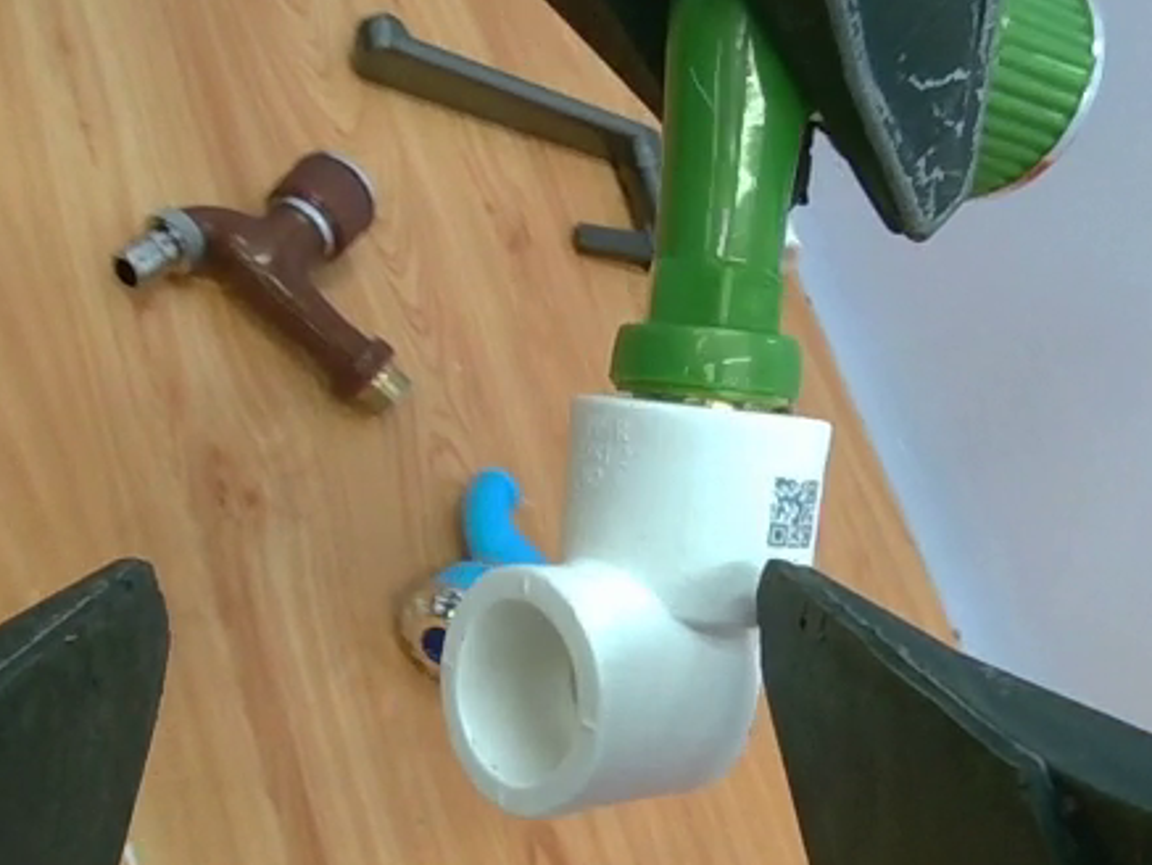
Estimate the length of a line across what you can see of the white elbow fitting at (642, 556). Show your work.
True size ≈ 5.8 cm
Edges: (550, 815), (697, 406)
Size in pixels = sqrt((697 - 550)^2 + (815 - 406)^2) = 435 px
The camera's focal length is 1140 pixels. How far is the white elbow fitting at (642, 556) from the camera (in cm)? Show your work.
Distance from the camera = focal length * true size / size in pixels = 1140 * 5.8 / 435 = 15.2 cm
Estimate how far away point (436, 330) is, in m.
0.486
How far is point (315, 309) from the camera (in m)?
0.419
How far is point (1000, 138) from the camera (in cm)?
17.0
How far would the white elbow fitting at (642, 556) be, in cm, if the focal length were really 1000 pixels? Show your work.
Distance from the camera = focal length * true size / size in pixels = 1000 * 5.8 / 435 = 13.3 cm
